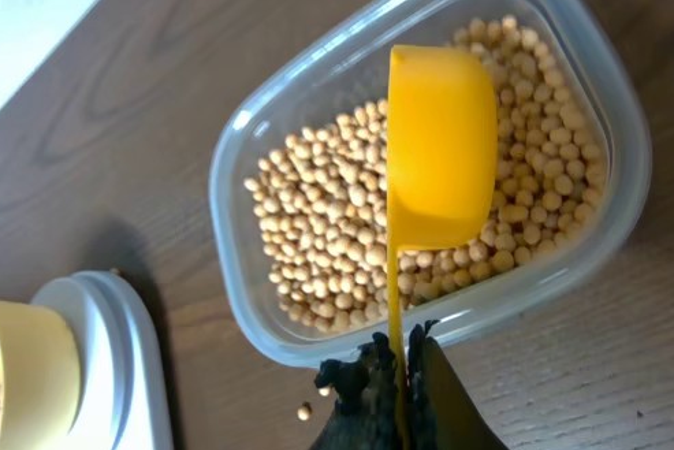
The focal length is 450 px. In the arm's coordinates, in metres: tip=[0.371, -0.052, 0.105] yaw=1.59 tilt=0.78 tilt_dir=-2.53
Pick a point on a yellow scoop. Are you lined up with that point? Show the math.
Yellow scoop: at (440, 90)
Going straight down, the gripper lands at: (518, 346)
Offset right in the image: about 0.009 m (measured in the arm's xy plane; from this camera angle, the point appears left of the landing spot)
Offset up in the image: about 0.069 m
Image right, in the arm's axes = (cos(yaw), sin(yaw)) = (cos(1.59), sin(1.59)) = (-0.019, 1.000)
Image up, in the arm's axes = (-sin(yaw), cos(yaw)) = (-1.000, -0.019)
Move = offset right * image right + offset up * image up = 0.009 * (-0.019, 1.000) + 0.069 * (-1.000, -0.019) = (-0.069, 0.008) m
New position = tip + move = (0.371, -0.052) + (-0.069, 0.008) = (0.302, -0.044) m
Distance to move = sqrt((-0.069)^2 + 0.008^2) = 0.069 m
Lined up (within 0.02 m)? 0.069 >= 0.02, so no
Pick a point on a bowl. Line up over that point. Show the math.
Bowl: at (334, 77)
Going straight down, the gripper lands at: (518, 346)
Offset right in the image: about -0.053 m
Offset up in the image: about 0.108 m
Image right, in the arm's axes = (cos(yaw), sin(yaw)) = (cos(1.59), sin(1.59)) = (-0.019, 1.000)
Image up, in the arm's axes = (-sin(yaw), cos(yaw)) = (-1.000, -0.019)
Move = offset right * image right + offset up * image up = -0.053 * (-0.019, 1.000) + 0.108 * (-1.000, -0.019) = (-0.107, -0.055) m
New position = tip + move = (0.371, -0.052) + (-0.107, -0.055) = (0.264, -0.107) m
Distance to move = sqrt((-0.107)^2 + (-0.055)^2) = 0.120 m
Lined up before the move (within 0.02 m)? 0.120 >= 0.02, so no
